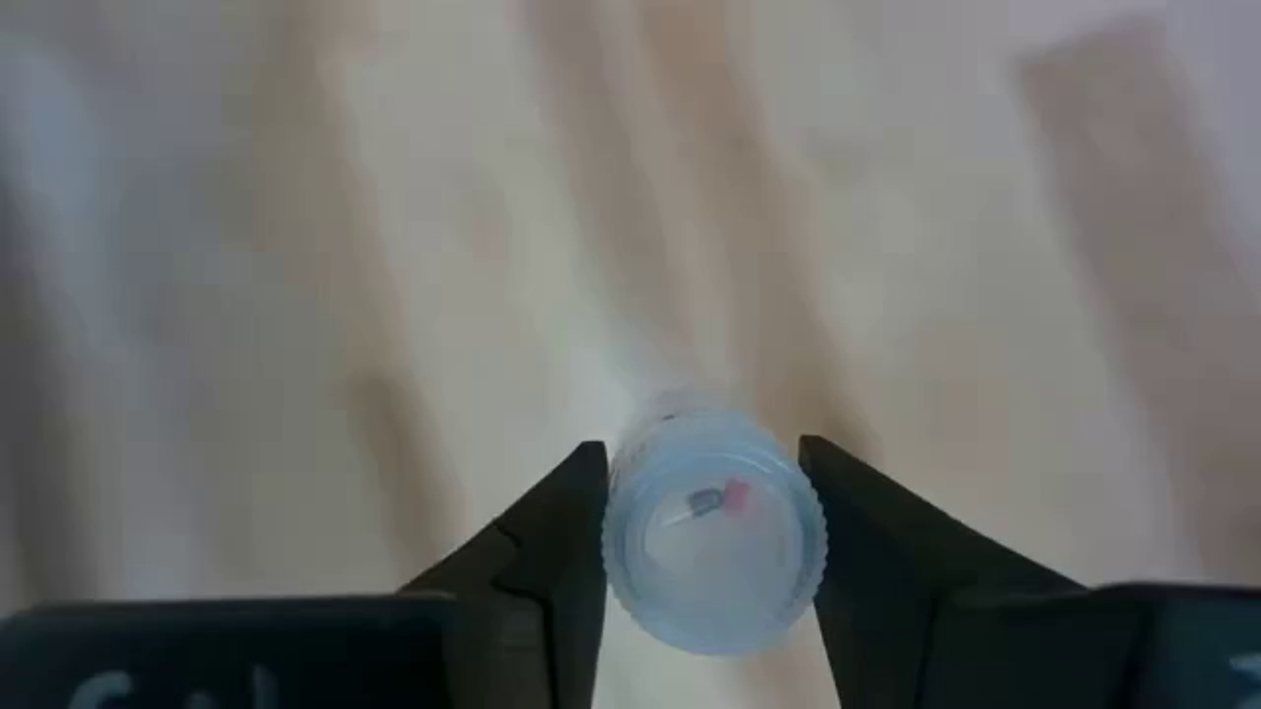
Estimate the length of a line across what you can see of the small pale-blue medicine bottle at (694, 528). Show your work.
Physical size ≈ 3.0 cm
Opposite edges: (603, 518), (826, 544)
Apparent size = √((826 - 603)² + (544 - 518)²) = 225 px
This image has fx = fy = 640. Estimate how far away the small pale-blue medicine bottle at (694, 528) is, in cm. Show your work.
Depth = focal length × physical size / apparent size = 640 × 3.0 / 225 = 8.5 cm
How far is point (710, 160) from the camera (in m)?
0.245
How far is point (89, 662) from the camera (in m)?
0.037
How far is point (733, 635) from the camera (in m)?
0.083
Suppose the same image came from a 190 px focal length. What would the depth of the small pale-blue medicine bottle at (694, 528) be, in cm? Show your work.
Depth = focal length × physical size / apparent size = 190 × 3.0 / 225 = 2.5 cm
